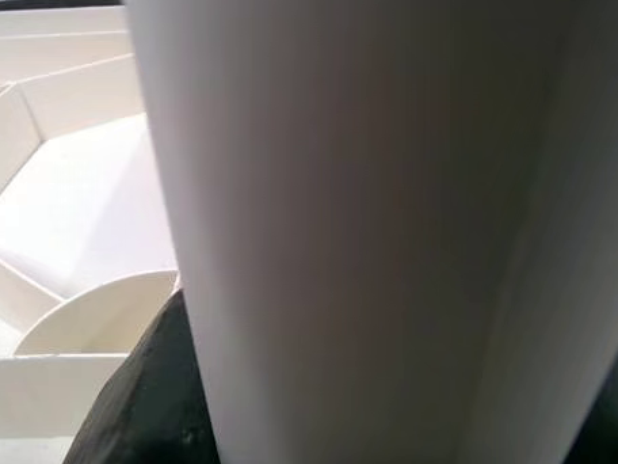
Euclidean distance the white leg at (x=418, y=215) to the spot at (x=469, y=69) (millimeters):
13
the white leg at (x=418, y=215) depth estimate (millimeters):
49
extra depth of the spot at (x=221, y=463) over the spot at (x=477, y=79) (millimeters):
20
